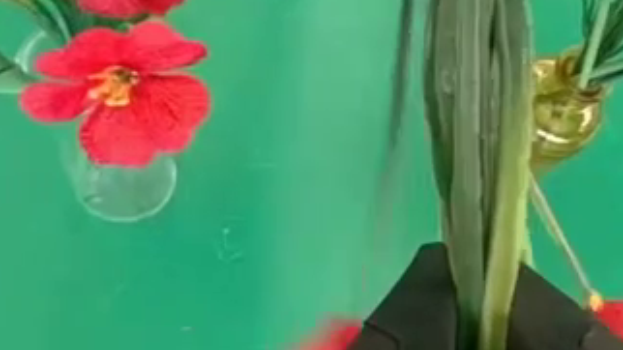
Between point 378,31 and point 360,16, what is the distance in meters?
0.02

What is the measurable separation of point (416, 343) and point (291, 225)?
1.101 feet

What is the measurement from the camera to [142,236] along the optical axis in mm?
392

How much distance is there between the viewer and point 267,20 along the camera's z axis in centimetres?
45.0

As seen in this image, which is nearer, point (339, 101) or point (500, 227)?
point (500, 227)

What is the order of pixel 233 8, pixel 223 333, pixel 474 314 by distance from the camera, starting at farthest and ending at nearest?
pixel 233 8 > pixel 223 333 > pixel 474 314

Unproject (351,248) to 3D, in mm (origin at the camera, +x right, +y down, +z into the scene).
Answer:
(27, 47, 402)

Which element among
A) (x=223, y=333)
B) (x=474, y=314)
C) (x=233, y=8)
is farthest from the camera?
(x=233, y=8)

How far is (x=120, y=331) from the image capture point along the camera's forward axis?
1.228 feet

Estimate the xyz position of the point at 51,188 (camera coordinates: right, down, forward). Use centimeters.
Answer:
(-15.4, 0.8, 39.7)

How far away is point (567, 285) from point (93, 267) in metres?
0.30

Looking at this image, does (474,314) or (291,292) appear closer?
(474,314)

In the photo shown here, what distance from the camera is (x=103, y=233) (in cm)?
39.1

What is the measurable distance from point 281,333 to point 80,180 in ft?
0.50

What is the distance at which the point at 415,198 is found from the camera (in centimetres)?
41.7

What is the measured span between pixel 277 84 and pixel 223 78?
3.6cm

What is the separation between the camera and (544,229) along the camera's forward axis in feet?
1.38

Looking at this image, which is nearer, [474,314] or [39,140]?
[474,314]

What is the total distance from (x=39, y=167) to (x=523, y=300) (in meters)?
0.37

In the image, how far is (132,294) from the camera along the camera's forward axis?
0.38 metres

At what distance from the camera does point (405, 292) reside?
0.08 metres

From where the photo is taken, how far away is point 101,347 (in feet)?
1.22

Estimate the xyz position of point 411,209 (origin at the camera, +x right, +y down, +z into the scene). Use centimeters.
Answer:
(6.8, 2.3, 41.5)
